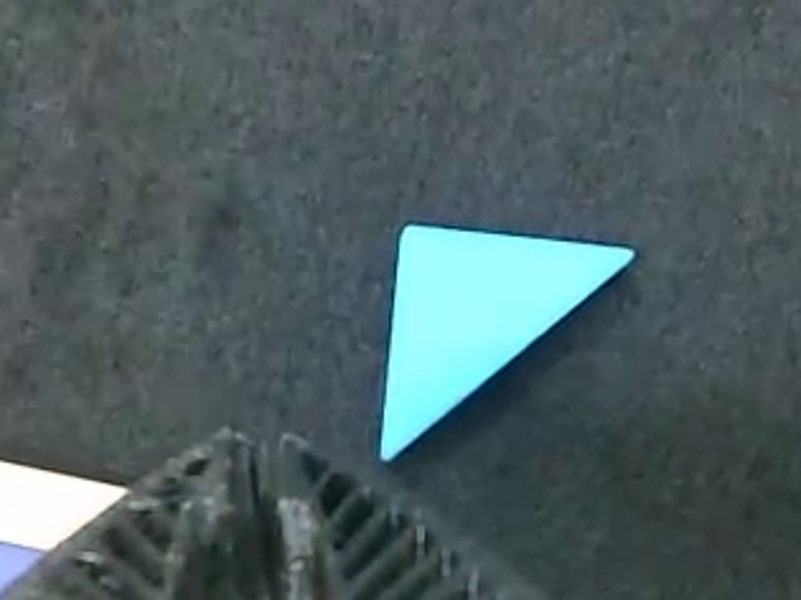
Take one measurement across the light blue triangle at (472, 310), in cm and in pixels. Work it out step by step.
Real size ≈ 2.4 cm
Opposite edges: (405, 227), (512, 359)
Size in pixels = sqrt((512 - 405)^2 + (359 - 227)^2) = 170 px
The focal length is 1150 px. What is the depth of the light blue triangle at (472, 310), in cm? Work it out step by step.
Depth = focal length * real size / size in pixels = 1150 * 2.4 / 170 = 16.2 cm
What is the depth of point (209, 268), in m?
0.174
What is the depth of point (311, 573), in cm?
11.5
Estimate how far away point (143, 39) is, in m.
0.177
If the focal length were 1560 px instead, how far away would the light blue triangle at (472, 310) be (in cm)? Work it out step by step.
Depth = focal length * real size / size in pixels = 1560 * 2.4 / 170 = 22.0 cm
